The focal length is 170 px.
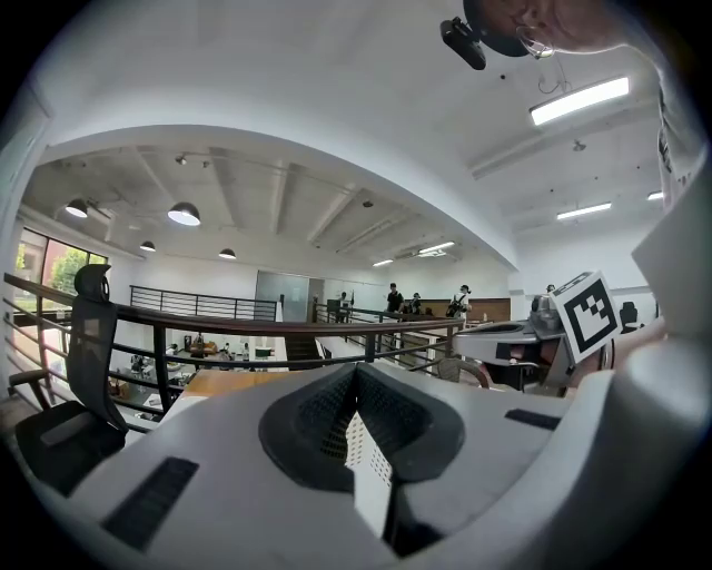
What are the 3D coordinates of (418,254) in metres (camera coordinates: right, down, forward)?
(2.138, -0.909, 5.253)

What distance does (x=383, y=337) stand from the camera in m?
3.155

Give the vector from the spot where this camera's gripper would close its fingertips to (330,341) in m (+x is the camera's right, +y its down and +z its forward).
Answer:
(-0.728, 1.828, 5.011)

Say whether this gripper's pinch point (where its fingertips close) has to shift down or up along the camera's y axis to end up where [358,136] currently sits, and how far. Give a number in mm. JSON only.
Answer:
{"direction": "up", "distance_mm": 1339}

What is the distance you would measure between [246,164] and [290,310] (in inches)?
211.67

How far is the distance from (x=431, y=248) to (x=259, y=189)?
5092 mm

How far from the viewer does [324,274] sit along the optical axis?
6.840 m

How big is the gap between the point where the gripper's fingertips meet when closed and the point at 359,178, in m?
1.491

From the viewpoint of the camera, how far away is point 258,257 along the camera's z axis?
231.24 inches

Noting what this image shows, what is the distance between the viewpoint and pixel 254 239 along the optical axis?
5773mm

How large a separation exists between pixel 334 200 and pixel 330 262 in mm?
3026

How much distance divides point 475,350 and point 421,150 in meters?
2.367

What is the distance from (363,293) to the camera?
262.64 inches

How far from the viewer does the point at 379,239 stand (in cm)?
579.4

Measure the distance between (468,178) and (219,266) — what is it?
7.792 metres

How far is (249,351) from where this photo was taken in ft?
18.611

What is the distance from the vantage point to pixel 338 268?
677.0 centimetres

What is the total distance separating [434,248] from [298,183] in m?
4.202

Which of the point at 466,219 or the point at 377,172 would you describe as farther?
the point at 466,219

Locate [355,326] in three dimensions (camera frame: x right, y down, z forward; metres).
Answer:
(0.012, 0.304, 1.112)

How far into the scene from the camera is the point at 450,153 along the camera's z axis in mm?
2044

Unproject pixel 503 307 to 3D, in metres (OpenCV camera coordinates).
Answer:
(4.331, 0.748, 3.877)

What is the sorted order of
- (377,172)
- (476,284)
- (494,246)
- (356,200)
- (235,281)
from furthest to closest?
(235,281) → (476,284) → (356,200) → (494,246) → (377,172)

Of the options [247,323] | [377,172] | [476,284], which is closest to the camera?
[247,323]

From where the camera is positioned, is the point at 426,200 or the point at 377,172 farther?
the point at 426,200

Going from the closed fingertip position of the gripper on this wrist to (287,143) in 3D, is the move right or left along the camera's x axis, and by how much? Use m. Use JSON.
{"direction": "left", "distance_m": 0.459}
